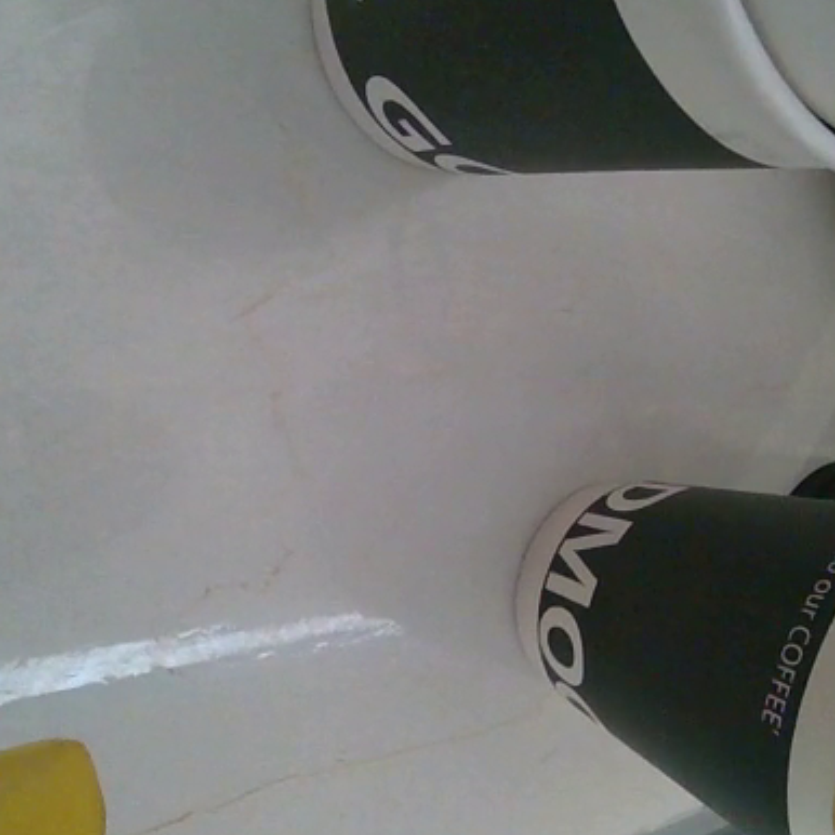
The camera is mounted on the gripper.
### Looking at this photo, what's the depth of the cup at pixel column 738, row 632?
0.165 m.

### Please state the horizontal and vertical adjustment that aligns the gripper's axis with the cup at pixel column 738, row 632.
Right: 0.054 m, down: 0.029 m.

